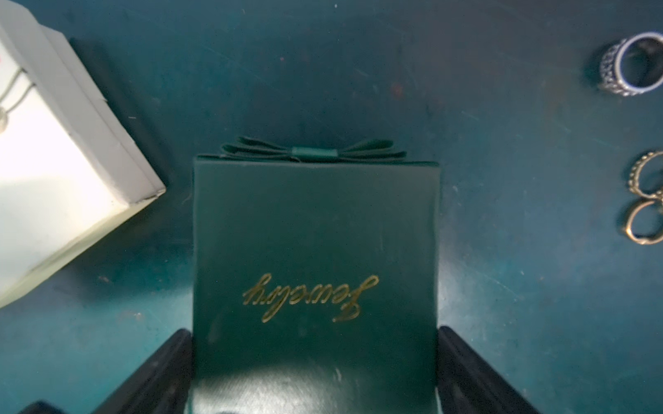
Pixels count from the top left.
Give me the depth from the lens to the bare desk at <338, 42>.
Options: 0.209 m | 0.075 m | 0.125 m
0.125 m
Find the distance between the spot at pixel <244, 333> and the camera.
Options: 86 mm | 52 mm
86 mm
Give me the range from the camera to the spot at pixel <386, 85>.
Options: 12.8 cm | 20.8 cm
12.8 cm
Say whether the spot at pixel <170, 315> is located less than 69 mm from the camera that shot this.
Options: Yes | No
No
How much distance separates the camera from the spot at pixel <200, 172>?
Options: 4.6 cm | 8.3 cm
8.3 cm
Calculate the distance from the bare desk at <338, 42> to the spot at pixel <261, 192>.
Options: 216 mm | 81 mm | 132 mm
81 mm
